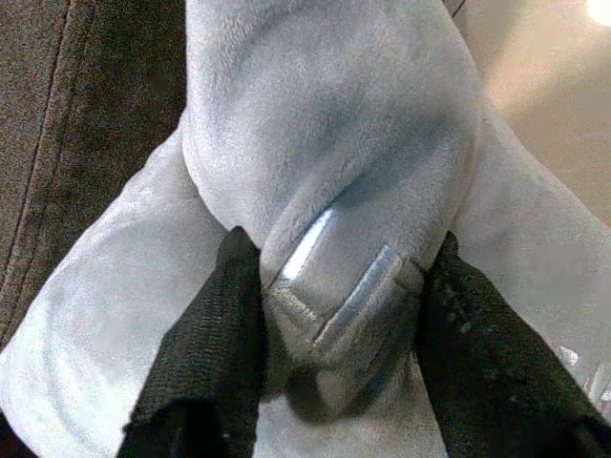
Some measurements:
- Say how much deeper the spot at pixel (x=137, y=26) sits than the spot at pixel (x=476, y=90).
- 7.1 cm
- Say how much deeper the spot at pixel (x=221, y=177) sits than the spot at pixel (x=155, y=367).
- 2.0 cm
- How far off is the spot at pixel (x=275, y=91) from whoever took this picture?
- 7.3 cm
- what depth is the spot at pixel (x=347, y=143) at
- 7.2 cm
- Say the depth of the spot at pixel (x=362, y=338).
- 7.6 cm
